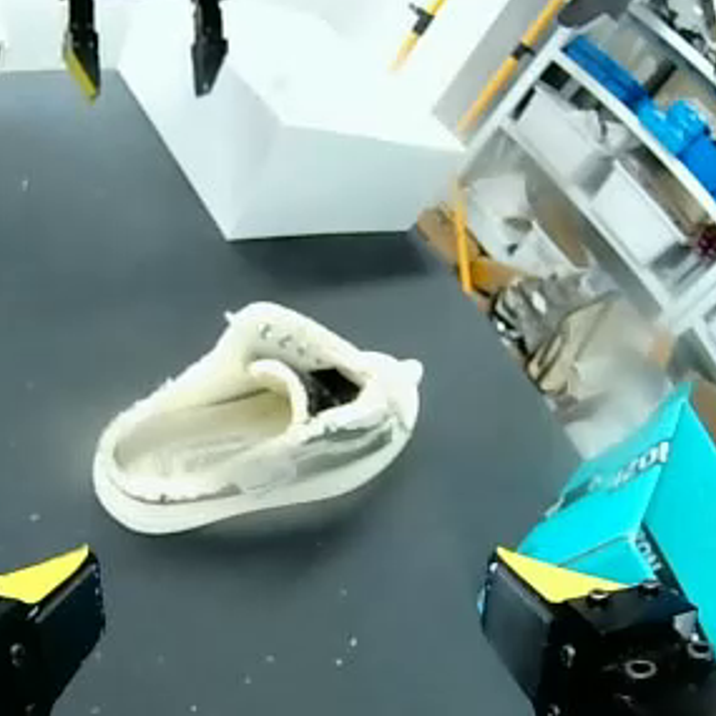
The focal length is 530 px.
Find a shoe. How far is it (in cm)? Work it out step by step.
Position in the image: (287, 418)
Endpoints: (233, 314), (275, 505)
Size in the image = √((275 − 233)² + (505 − 314)²) = 196 px
Actual size ≈ 12.4 cm
Depth = focal length × actual size / size in the image = 530 × 12.4 / 196 = 33.5 cm
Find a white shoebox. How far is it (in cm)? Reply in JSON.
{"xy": [310, 141], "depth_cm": 44.7}
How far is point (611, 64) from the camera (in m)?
1.675
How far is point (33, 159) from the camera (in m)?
0.459
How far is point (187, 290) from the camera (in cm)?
45.0
